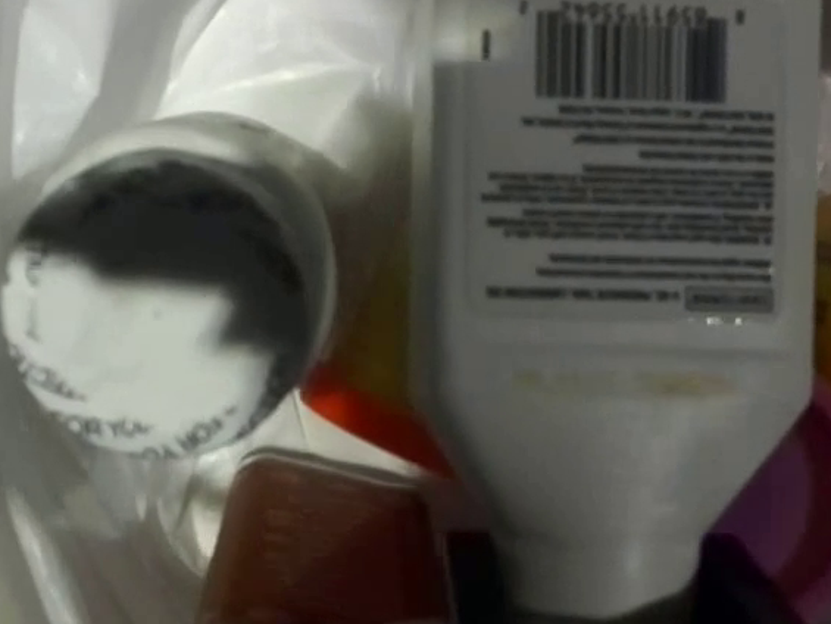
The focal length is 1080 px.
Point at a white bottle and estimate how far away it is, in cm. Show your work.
Position in the image: (619, 55)
Opposite edges: (415, 265), (812, 277)
Size in pixels = √((812 − 415)² + (277 − 265)²) = 397 px
Physical size ≈ 5.1 cm
Distance = focal length × physical size / size in pixels = 1080 × 5.1 / 397 = 13.9 cm
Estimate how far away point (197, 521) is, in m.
0.231
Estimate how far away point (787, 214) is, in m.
0.138
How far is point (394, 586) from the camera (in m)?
0.166
